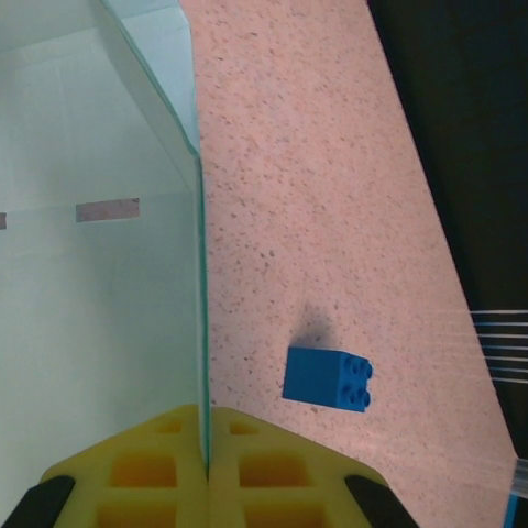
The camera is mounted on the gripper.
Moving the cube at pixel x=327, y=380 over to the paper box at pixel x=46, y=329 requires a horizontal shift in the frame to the left.
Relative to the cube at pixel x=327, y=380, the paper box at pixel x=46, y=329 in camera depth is closer.
